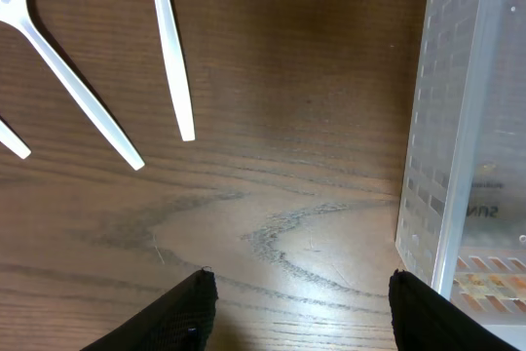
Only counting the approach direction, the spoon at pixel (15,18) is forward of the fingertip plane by 13 cm.
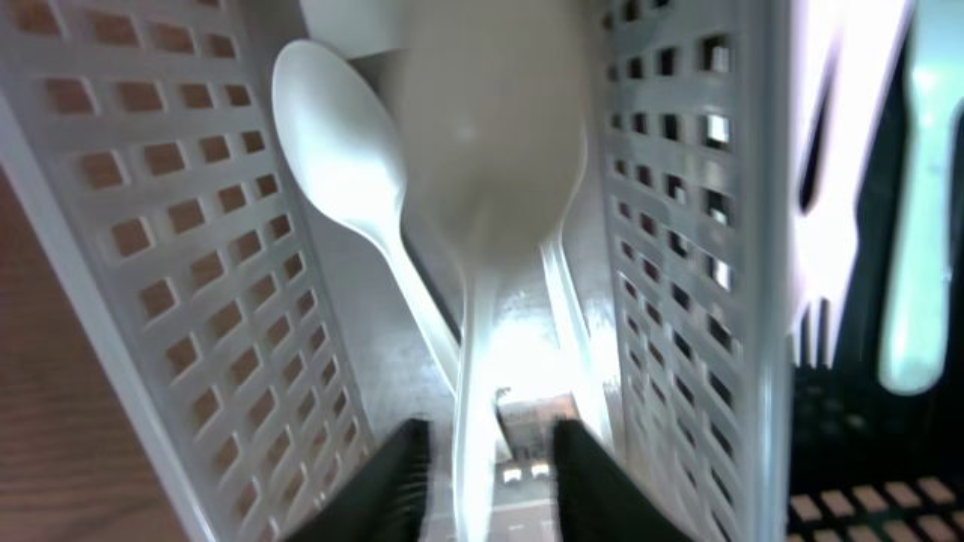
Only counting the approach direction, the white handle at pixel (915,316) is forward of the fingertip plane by 8 cm.
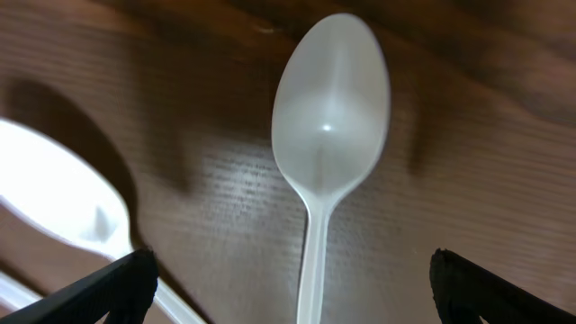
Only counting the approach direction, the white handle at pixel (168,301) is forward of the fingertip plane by 3 cm.
